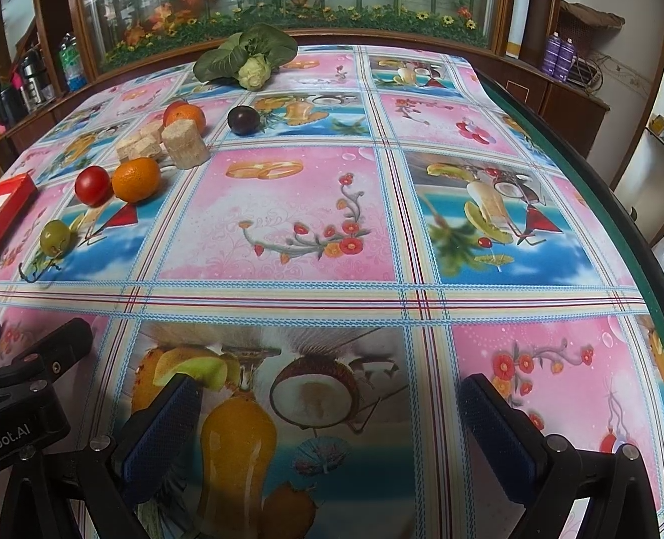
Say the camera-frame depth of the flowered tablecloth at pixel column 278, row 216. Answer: About 0.169 metres.
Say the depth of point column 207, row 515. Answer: About 0.074 metres.
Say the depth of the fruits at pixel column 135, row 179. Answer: About 0.162 metres.
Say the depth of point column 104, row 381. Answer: About 0.104 metres.
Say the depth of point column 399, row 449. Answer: About 0.094 metres.
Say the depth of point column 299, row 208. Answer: About 0.174 metres.
